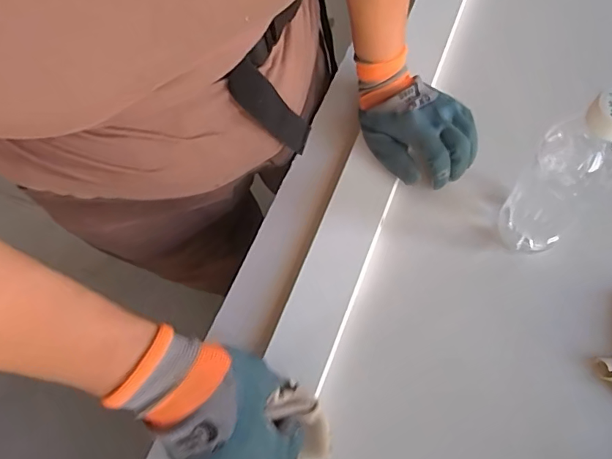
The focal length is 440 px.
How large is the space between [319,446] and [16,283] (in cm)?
25.7

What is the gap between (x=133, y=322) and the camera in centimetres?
35.3

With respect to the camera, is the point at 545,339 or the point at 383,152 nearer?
the point at 545,339

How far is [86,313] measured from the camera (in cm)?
34.2

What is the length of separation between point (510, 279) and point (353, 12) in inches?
12.35

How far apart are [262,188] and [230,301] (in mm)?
366

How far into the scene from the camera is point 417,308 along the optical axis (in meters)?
0.479

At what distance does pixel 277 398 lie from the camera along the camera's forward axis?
0.388 metres

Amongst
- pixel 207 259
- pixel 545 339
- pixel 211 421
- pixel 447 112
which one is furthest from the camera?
pixel 207 259

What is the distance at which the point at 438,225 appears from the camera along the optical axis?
48.3 centimetres

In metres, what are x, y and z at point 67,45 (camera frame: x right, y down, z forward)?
(-0.097, -0.077, 0.210)

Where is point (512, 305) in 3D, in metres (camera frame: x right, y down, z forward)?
(0.215, 0.080, 0.432)

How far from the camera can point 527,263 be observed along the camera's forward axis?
43.8 cm

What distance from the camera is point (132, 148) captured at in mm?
394

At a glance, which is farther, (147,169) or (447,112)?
(447,112)

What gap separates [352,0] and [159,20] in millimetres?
264

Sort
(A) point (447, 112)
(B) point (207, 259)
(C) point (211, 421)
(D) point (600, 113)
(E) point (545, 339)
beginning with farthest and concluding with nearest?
(B) point (207, 259) → (A) point (447, 112) → (E) point (545, 339) → (C) point (211, 421) → (D) point (600, 113)

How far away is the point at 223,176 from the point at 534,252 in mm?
327

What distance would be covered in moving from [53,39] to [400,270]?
0.378 metres

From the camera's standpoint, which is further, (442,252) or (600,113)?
(442,252)

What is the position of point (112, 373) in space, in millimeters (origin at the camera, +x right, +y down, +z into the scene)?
(-127, 98, 334)

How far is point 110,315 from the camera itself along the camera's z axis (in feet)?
1.145

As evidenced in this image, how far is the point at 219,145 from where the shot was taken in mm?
408
